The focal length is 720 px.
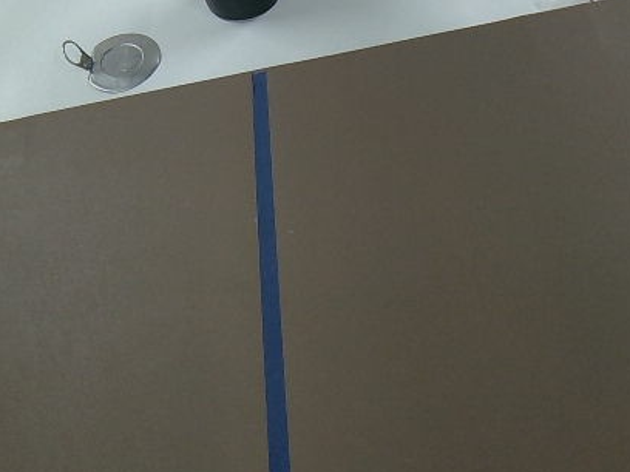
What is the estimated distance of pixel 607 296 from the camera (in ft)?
1.129

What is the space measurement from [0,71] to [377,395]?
50.4 centimetres

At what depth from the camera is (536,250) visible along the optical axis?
0.363 meters

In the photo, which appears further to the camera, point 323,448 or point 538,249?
point 538,249

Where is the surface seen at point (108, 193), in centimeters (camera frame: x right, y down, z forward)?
(-12.4, -2.6, 43.9)

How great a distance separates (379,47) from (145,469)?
282 mm

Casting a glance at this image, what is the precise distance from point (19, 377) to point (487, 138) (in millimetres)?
287

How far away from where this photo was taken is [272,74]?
45.8 centimetres

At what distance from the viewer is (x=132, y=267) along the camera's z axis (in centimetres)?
40.9

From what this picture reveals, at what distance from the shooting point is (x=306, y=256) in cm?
39.0

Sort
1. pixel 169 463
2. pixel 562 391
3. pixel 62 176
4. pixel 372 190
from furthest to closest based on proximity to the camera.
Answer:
pixel 62 176, pixel 372 190, pixel 169 463, pixel 562 391

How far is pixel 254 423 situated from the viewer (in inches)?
13.79

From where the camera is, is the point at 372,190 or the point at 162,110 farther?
the point at 162,110

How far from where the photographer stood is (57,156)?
0.461 meters

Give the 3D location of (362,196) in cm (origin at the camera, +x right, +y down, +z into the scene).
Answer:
(2.6, -2.2, 40.1)

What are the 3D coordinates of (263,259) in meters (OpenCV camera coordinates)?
(-0.028, 0.013, 0.394)

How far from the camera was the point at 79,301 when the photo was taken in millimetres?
405

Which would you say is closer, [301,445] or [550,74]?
[301,445]

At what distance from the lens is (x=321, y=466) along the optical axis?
0.333m

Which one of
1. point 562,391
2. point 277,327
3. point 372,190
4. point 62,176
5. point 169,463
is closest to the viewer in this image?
point 562,391

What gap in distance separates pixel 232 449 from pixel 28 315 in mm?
147

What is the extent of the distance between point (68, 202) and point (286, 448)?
8.18 inches

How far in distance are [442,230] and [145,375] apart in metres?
0.173
